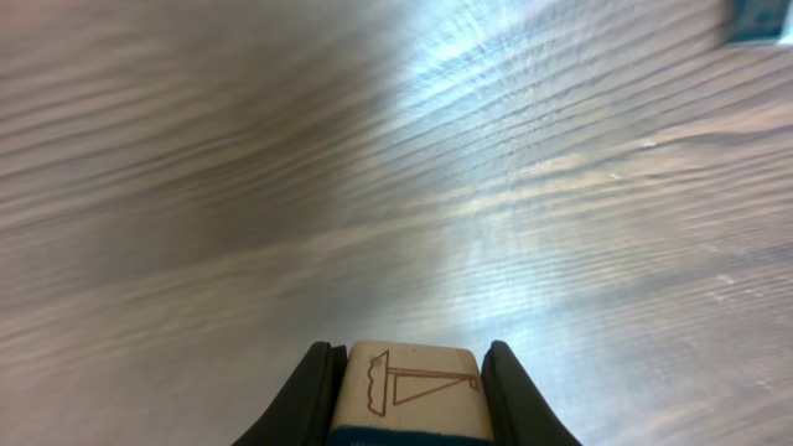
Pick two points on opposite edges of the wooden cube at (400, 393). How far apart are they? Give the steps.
True size ~ 2.8 cm
Endpoints: (340, 393), (483, 393)
Size in the image = 483 - 340 = 143 px
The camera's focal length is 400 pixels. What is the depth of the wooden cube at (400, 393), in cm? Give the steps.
Depth = focal length * true size / size in the image = 400 * 2.8 / 143 = 7.8 cm
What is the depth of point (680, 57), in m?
0.169
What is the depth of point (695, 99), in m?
0.175
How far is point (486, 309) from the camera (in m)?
0.205
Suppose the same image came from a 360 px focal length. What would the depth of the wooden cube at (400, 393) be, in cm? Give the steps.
Depth = focal length * true size / size in the image = 360 * 2.8 / 143 = 7.0 cm
